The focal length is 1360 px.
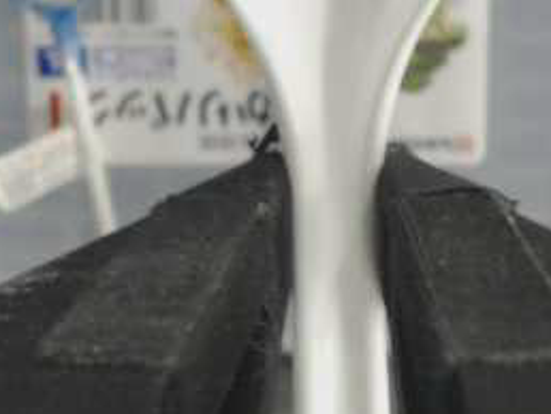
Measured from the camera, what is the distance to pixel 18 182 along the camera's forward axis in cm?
33.3

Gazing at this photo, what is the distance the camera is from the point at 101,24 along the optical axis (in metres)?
0.330

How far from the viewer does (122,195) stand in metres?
0.340

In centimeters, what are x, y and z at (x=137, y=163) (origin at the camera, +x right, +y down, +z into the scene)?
(-3.4, -1.1, 33.9)

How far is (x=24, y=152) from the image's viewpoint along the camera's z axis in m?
0.331

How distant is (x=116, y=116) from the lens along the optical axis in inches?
13.23

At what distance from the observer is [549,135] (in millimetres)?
336

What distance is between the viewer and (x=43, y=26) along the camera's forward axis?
1.081 feet

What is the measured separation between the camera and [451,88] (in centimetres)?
33.3

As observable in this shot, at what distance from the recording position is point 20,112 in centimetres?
33.6
